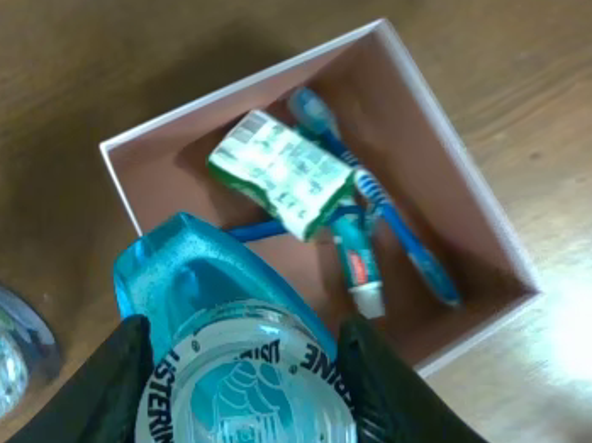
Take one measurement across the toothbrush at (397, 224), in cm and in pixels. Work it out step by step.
True size ≈ 11.4 cm
Opposite edges: (357, 169), (456, 305)
Size in pixels = √((456 − 357)² + (305 − 169)²) = 168 px
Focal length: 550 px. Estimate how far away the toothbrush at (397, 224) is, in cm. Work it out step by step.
Depth = focal length × true size / size in pixels = 550 × 11.4 / 168 = 37.3 cm
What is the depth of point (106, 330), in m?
0.372
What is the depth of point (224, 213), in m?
0.398
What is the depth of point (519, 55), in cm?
45.9
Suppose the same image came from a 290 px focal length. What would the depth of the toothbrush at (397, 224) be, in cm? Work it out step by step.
Depth = focal length × true size / size in pixels = 290 × 11.4 / 168 = 19.7 cm
